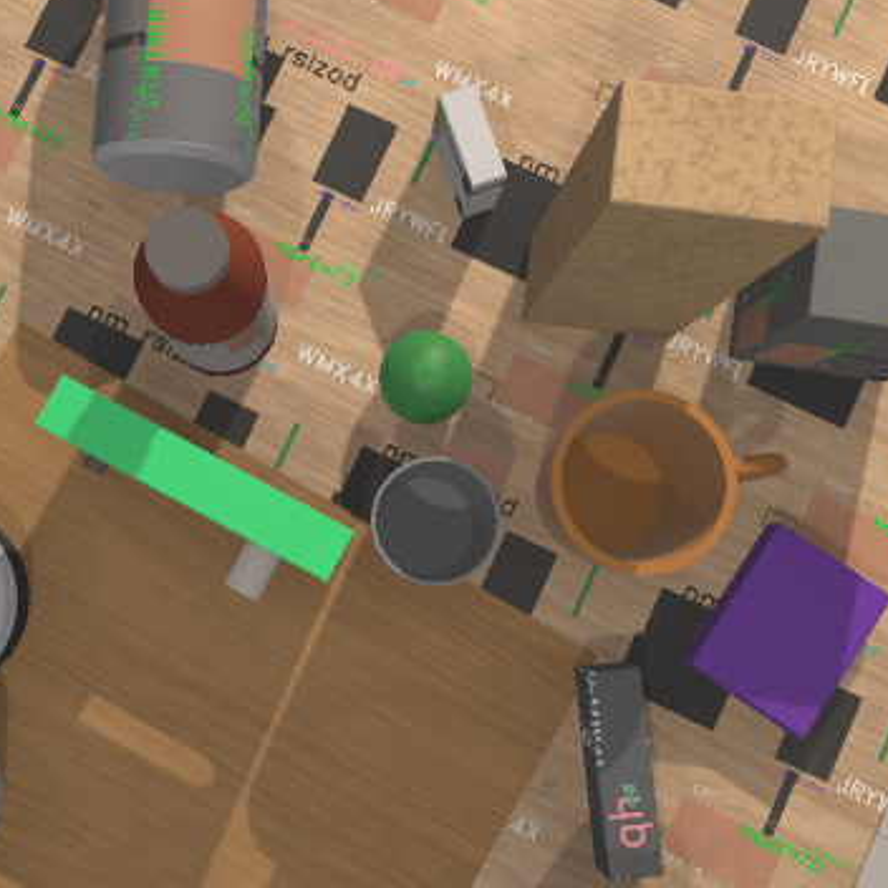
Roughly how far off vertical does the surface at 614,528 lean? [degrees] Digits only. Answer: 90
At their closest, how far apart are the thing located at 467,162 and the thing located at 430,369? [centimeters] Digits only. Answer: 6
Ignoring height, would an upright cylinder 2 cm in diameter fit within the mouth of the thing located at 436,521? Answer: yes
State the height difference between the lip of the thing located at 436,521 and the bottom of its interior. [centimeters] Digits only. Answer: 8
